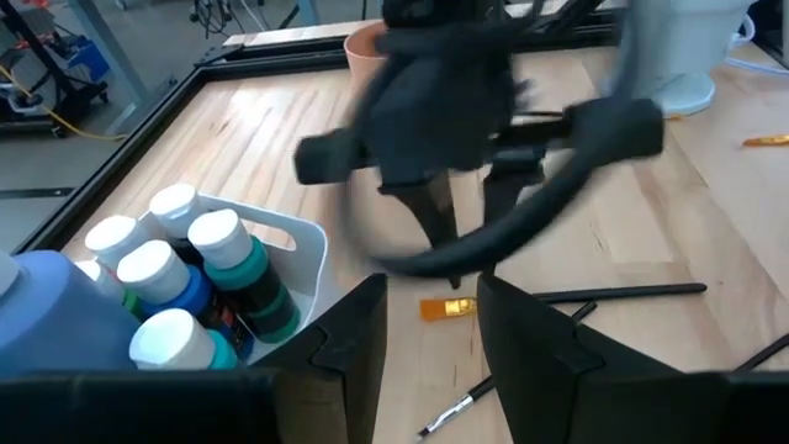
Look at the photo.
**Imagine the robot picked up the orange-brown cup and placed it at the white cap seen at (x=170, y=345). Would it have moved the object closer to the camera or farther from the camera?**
closer

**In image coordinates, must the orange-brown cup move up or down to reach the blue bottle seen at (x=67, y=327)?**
down

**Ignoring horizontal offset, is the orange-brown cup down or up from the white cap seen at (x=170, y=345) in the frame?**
up

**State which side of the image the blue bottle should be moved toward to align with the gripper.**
right

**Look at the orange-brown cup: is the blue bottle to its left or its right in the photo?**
left

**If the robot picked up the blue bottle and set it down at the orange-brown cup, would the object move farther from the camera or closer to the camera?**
farther

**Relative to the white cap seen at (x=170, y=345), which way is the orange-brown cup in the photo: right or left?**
right

